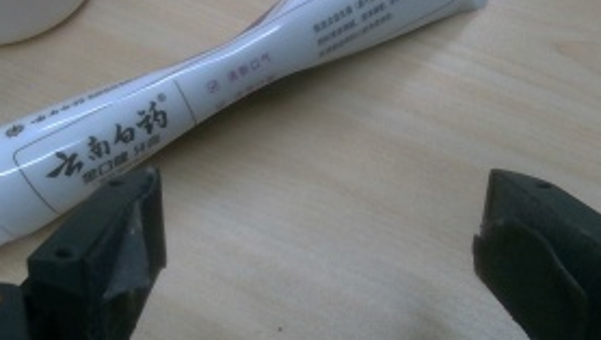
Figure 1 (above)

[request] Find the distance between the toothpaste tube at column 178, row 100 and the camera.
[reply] 12.5 cm
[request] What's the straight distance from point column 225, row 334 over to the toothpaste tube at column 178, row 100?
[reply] 6.3 cm
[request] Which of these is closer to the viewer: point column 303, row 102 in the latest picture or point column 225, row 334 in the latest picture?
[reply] point column 225, row 334 in the latest picture
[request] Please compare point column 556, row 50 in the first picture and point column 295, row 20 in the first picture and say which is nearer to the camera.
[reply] point column 295, row 20 in the first picture
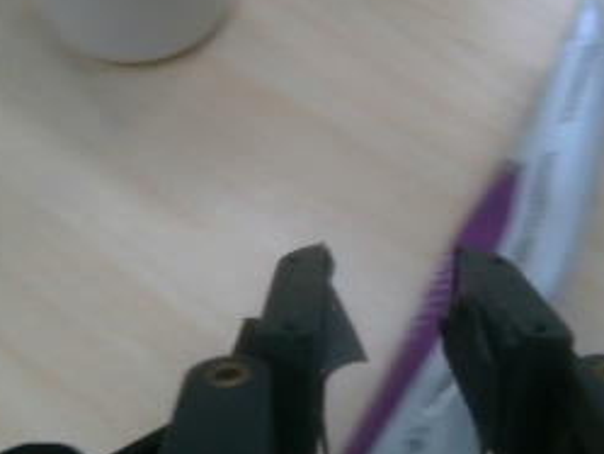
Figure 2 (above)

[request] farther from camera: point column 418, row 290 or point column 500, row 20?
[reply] point column 500, row 20
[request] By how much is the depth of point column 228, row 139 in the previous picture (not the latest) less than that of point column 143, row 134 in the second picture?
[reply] 3.8 cm
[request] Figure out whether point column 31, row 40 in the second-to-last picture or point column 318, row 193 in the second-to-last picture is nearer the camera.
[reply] point column 318, row 193 in the second-to-last picture
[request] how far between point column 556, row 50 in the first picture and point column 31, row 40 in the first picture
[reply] 19.5 cm
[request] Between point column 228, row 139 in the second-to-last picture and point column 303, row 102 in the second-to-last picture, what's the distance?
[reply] 2.9 cm
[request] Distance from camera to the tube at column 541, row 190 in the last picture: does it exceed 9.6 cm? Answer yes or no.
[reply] yes
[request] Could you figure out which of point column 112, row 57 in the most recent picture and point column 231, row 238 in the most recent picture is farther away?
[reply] point column 112, row 57 in the most recent picture
